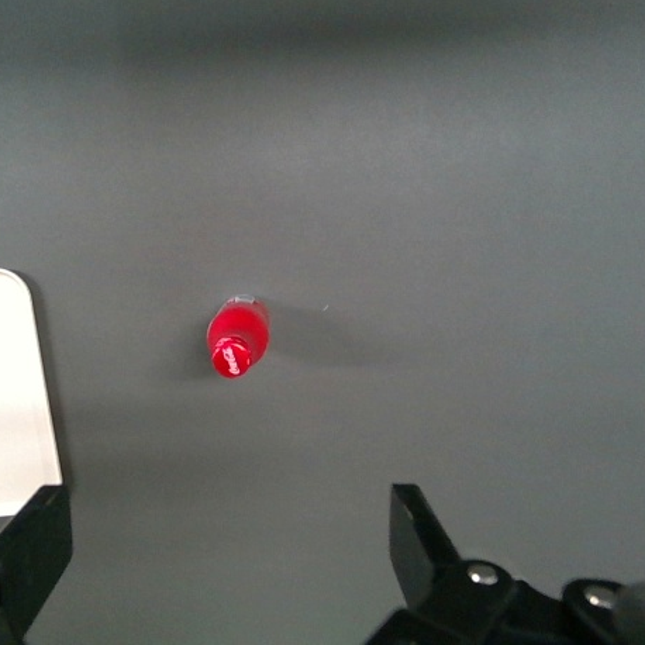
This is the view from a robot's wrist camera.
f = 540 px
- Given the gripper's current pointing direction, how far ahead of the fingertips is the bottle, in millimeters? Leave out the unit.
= 262
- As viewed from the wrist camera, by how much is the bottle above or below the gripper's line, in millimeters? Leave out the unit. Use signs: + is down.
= -4
